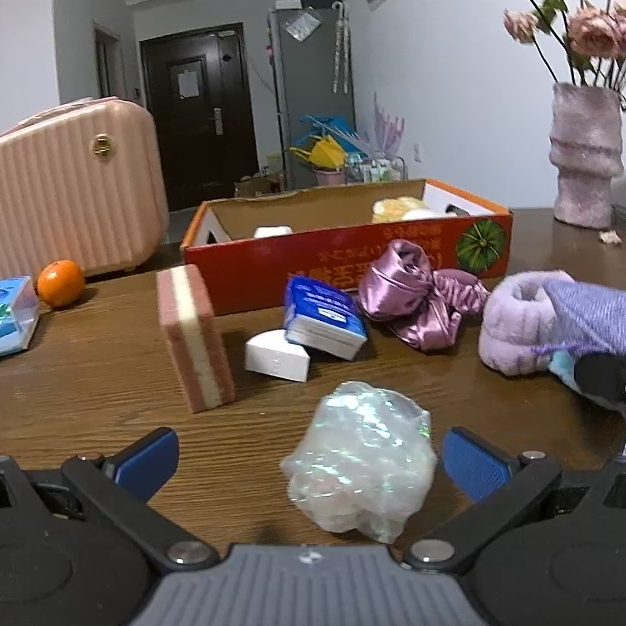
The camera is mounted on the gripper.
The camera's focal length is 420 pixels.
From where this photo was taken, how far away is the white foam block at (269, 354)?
Looks like 28.2 centimetres.

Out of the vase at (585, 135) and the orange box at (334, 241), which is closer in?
It looks like the orange box is nearer.

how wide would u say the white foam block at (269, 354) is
That'd be about 4.4 centimetres.

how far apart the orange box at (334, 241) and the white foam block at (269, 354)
Roughly 13.6 centimetres.

